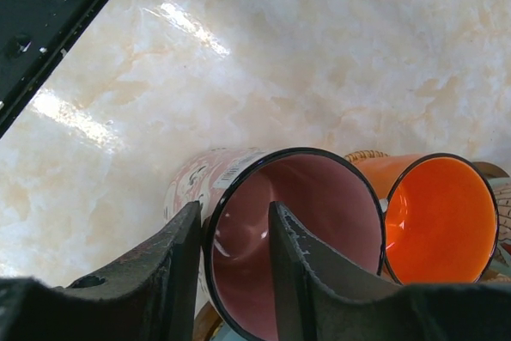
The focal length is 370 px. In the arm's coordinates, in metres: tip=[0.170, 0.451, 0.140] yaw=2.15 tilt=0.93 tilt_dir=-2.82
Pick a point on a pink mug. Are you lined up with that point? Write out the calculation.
Pink mug: pixel (339, 211)
Going straight down, the gripper lands at: (181, 193)
Error right in the image ~ 0.065 m
Error up in the image ~ -0.004 m
Image right, in the arm's axes = (cos(yaw), sin(yaw)) = (cos(2.15), sin(2.15)) = (-0.547, 0.837)
Image up, in the arm's axes = (-sin(yaw), cos(yaw)) = (-0.837, -0.547)
Move = error right * image right + error up * image up = 0.065 * (-0.547, 0.837) + (-0.004) * (-0.837, -0.547) = (-0.032, 0.057) m
New position = tip + move = (0.170, 0.451) + (-0.032, 0.057) = (0.138, 0.508) m
Distance to move = sqrt((-0.032)**2 + 0.057**2) = 0.065 m
Lined up (within 0.02 m)? 0.065 >= 0.02, so no
